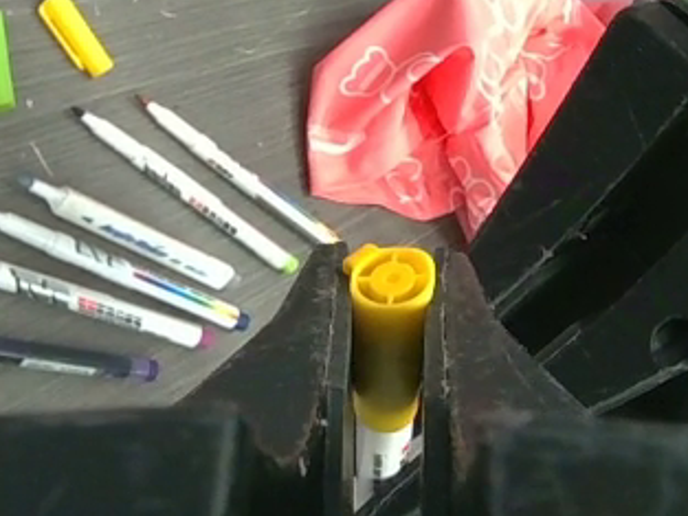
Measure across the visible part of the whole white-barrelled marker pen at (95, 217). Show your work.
True span: about 10.5 cm
Endpoints: (18, 180), (229, 282)
Span in the image = sqrt((229 - 18)^2 + (282 - 180)^2) = 234 px
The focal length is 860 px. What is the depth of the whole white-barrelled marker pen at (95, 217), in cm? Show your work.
Distance = focal length * true span / span in the image = 860 * 10.5 / 234 = 38.6 cm
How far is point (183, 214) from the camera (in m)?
0.406
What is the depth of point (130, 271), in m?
0.366
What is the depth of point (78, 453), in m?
0.033
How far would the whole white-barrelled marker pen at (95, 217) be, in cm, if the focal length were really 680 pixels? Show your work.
Distance = focal length * true span / span in the image = 680 * 10.5 / 234 = 30.5 cm
